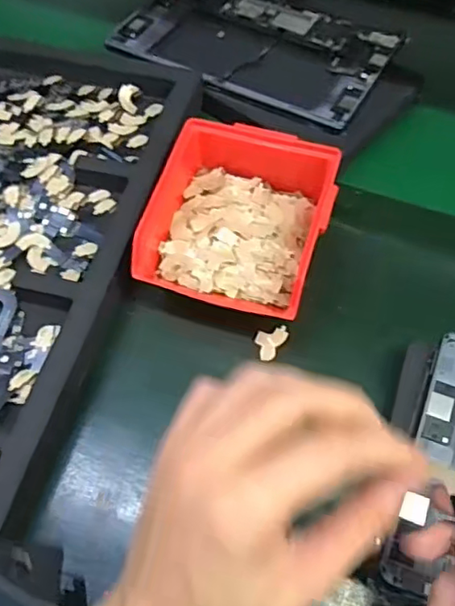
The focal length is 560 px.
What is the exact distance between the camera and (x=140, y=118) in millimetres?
514

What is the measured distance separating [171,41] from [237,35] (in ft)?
0.21

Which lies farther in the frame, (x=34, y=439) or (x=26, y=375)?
(x=26, y=375)

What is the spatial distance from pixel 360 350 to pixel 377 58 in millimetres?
303

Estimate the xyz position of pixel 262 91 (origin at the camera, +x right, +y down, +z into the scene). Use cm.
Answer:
(3.2, -19.4, 52.4)

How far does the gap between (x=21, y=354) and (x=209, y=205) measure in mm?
178

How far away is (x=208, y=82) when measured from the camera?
0.52 m

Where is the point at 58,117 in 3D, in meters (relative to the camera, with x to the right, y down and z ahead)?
(-0.148, -0.162, 0.503)

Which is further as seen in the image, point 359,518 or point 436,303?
point 436,303

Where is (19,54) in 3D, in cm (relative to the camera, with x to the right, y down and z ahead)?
(-19.5, -23.3, 54.2)

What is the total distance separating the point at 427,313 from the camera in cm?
47.8

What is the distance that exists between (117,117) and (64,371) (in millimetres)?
252

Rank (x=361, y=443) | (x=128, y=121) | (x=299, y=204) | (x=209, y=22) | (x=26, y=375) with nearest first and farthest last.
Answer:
1. (x=361, y=443)
2. (x=26, y=375)
3. (x=299, y=204)
4. (x=128, y=121)
5. (x=209, y=22)

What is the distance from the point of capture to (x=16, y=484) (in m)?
0.34

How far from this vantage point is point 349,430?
21.3cm

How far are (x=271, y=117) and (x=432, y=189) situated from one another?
162mm

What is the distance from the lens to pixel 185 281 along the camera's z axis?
0.41 meters

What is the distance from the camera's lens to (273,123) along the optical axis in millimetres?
500

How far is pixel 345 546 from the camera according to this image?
22.4 centimetres

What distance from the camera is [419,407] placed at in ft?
1.18

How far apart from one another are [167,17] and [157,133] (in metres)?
0.18

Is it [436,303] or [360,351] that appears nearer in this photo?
[360,351]

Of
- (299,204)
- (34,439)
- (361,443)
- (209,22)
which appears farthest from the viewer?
(209,22)
